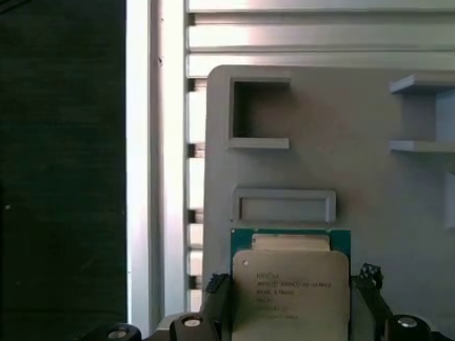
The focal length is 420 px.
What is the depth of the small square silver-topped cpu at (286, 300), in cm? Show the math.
Real span: about 4.1 cm
Edges: (237, 300), (349, 301)
Span in pixels = sqrt((349 - 237)^2 + (301 - 300)^2) = 112 px
Depth = focal length * real span / span in pixels = 420 * 4.1 / 112 = 15.4 cm
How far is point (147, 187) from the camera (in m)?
0.252
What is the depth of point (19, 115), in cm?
109.9
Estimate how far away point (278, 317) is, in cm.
15.2
